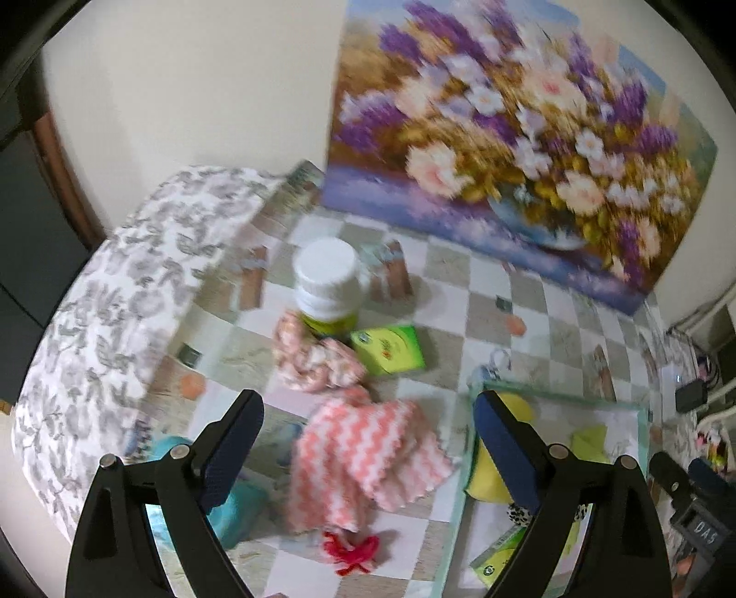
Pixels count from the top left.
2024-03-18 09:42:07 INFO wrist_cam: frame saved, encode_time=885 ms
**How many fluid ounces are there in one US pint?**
16 US fluid ounces

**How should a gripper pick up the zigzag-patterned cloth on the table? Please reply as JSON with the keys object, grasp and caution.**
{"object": "pink and white zigzag cloth", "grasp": "pinch a raised fold and lift straight up", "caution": "it is soft and loose, so avoid dragging nearby items along with it"}

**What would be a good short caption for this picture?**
A gripper hovers over a cluttered table beneath a colorful flower painting.

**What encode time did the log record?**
The log recorded an encode time of 885 ms.

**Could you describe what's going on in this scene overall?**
A gripper with dark jaws is held above a table with a checked, patterned cover. On it are a white-capped container, a small green pack, some pink fabric items, a teal item and a tray holding more things. A large painting of purple, white and peach flowers stands behind them.

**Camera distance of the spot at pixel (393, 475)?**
22.0 centimeters.

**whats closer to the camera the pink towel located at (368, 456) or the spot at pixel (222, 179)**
The pink towel located at (368, 456).

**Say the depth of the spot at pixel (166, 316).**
28.0 centimeters.

